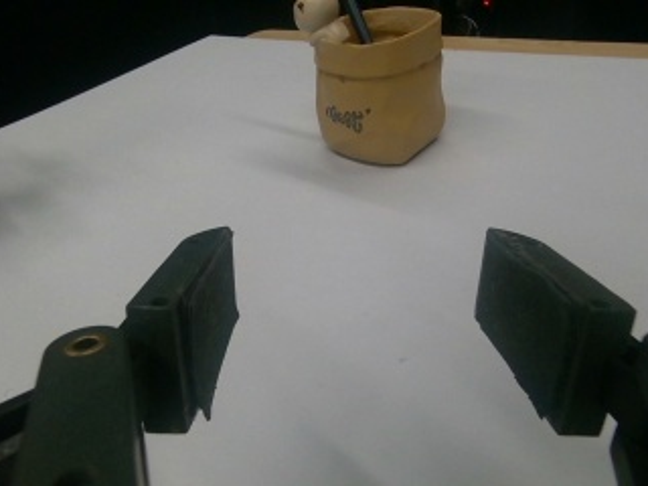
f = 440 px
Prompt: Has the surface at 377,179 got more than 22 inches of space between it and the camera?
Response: no

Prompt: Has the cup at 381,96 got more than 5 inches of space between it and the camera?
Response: yes

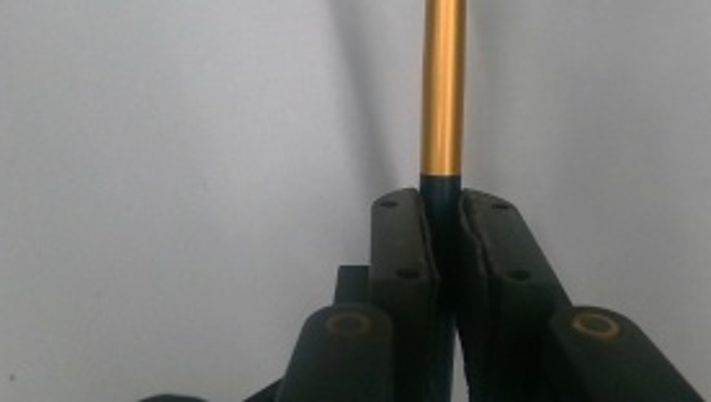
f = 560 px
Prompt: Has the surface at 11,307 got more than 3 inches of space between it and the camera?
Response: yes

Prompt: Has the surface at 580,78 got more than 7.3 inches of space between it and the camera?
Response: no

